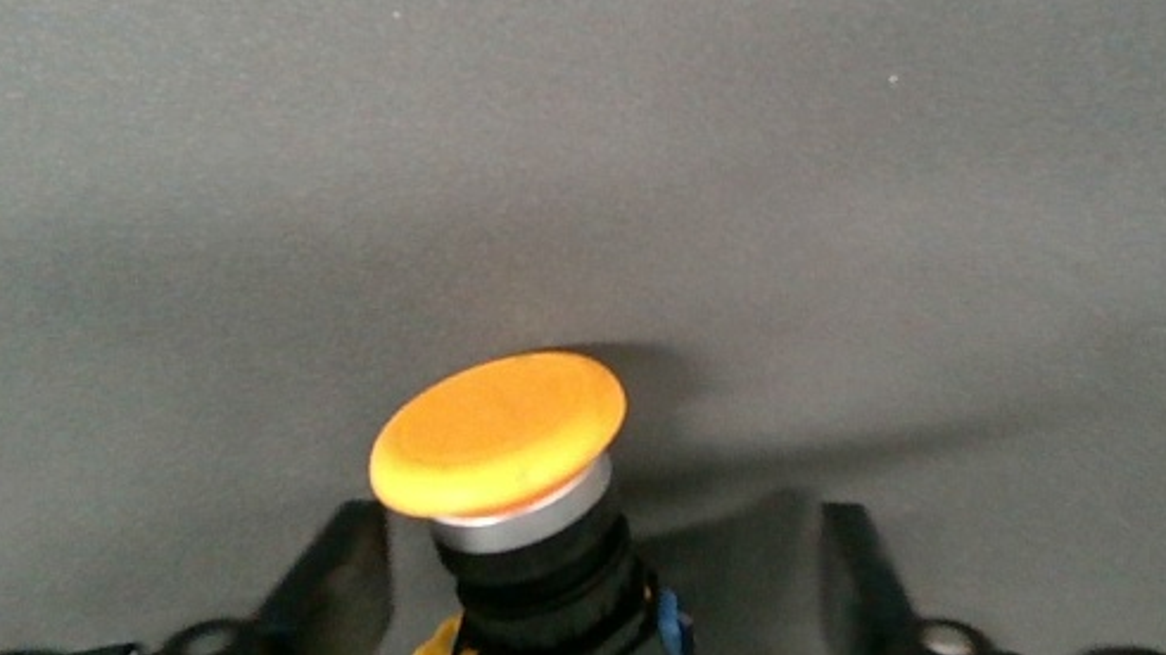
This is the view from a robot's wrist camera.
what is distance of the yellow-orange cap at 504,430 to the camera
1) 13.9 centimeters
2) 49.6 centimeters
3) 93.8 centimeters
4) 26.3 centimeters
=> 1
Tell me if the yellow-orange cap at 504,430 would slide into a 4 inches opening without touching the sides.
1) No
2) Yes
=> 2
